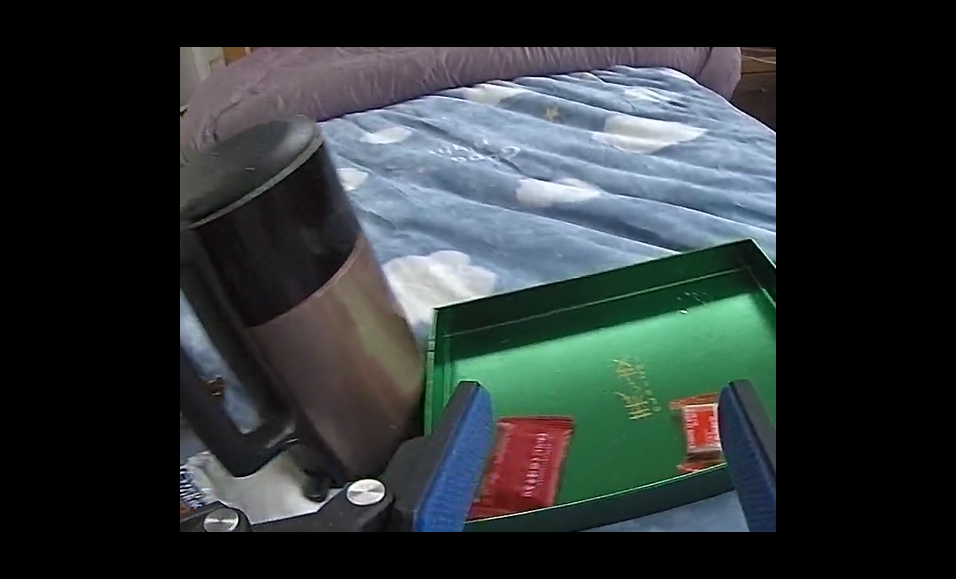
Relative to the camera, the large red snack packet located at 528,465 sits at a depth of 33.3 cm.
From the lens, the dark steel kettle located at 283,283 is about 28.3 cm away.
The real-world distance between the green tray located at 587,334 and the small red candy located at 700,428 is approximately 14.4 cm.
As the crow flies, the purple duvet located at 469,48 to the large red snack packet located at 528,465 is 108.0 cm.
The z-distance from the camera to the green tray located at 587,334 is 42.9 cm.
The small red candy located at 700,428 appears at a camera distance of 30.5 cm.
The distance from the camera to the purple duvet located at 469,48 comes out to 115.9 cm.
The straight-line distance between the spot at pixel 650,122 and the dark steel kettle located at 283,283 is 66.1 cm.
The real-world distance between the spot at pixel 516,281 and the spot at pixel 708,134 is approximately 42.1 cm.
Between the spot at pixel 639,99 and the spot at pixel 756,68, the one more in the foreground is the spot at pixel 639,99.
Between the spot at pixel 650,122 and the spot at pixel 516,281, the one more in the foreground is the spot at pixel 516,281.
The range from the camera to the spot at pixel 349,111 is 122.2 cm.
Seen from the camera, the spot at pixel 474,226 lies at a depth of 60.3 cm.
